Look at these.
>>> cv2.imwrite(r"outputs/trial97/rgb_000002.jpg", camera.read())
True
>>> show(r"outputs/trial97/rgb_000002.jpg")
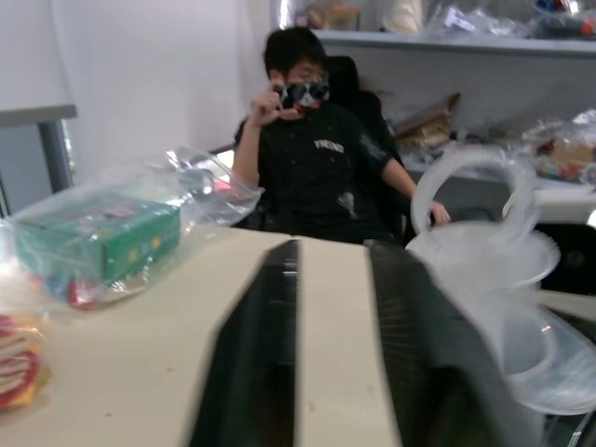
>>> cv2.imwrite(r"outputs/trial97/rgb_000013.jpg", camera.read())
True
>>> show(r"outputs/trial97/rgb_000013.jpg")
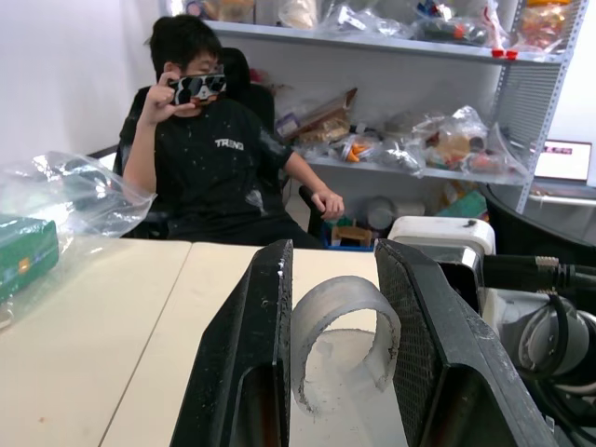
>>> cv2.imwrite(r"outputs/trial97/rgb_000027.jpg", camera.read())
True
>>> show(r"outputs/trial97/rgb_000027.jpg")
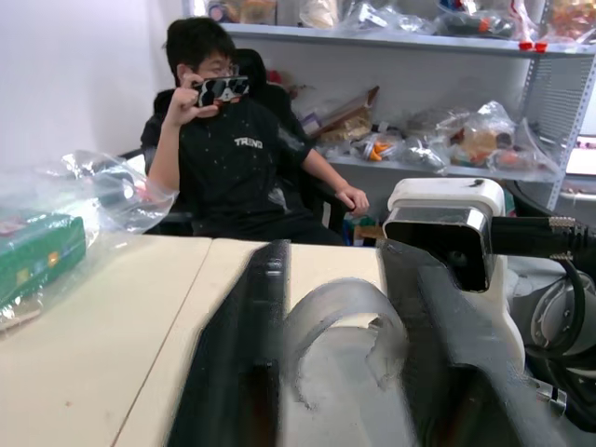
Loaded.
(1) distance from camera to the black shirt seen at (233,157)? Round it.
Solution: 101 cm.
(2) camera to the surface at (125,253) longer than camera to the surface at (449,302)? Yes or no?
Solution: Yes.
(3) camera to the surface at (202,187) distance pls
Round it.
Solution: 100 cm.
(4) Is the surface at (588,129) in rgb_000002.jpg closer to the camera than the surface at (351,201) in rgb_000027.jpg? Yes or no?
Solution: No.
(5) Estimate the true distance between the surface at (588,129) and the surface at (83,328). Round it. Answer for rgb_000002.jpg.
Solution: 161 cm.
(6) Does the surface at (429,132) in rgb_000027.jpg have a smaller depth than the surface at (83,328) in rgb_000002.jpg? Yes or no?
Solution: No.
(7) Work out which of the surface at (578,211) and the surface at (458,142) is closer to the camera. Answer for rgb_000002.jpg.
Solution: The surface at (578,211).
